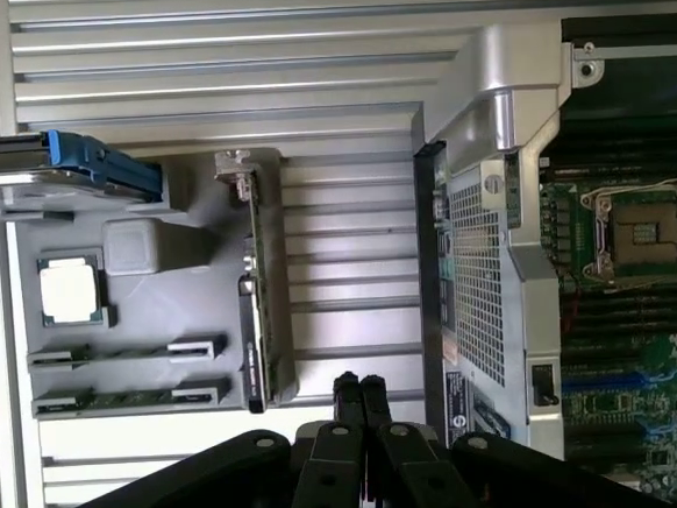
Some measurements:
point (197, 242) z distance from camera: 32.8 centimeters
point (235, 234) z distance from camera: 36.3 centimeters
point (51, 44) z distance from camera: 36.9 centimeters
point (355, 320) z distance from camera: 37.9 centimeters
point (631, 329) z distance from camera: 36.6 centimeters
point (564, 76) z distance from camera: 21.5 centimeters
